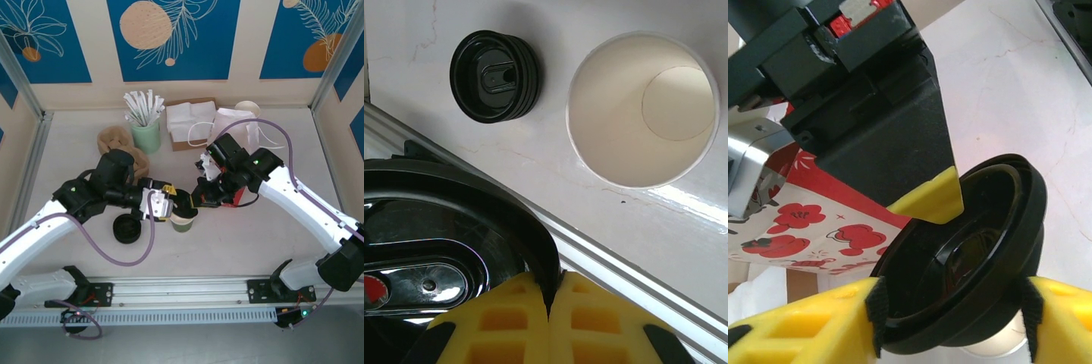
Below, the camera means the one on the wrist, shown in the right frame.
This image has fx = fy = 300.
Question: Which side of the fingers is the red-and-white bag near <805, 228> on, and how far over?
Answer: Left 12.9cm.

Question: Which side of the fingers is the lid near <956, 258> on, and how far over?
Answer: Right 0.2cm.

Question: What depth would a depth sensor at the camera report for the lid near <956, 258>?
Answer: Around 14.6cm.

